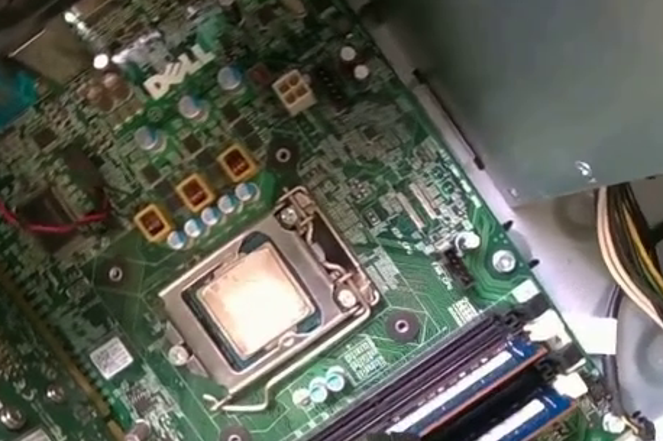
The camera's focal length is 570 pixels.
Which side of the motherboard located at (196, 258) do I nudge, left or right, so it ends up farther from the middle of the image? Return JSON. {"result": "right"}
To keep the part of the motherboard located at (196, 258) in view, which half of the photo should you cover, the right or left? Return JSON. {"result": "right"}
